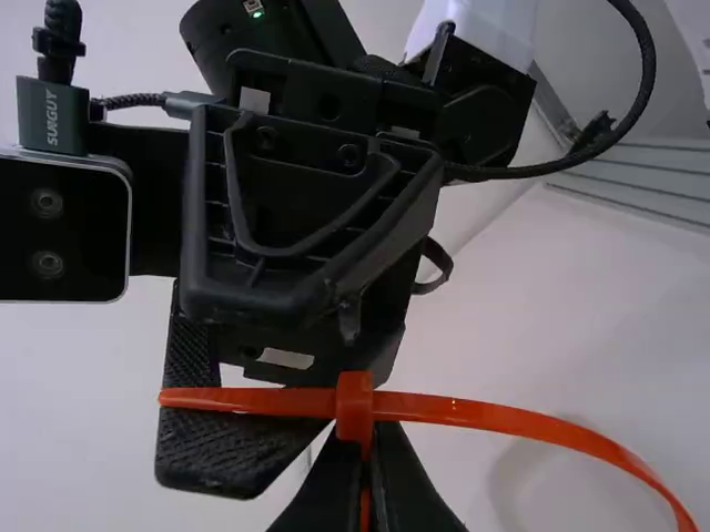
nearest pick (the spot at (350, 187), the spot at (402, 385))	the spot at (350, 187)
the spot at (294, 210) z-depth	11.1 cm
the spot at (566, 173) range from camera	80.6 cm
the spot at (535, 114) depth from viewpoint	86.0 cm
range to the spot at (534, 330)	61.6 cm
direct distance the spot at (446, 234)–the spot at (294, 210)	86.0 cm
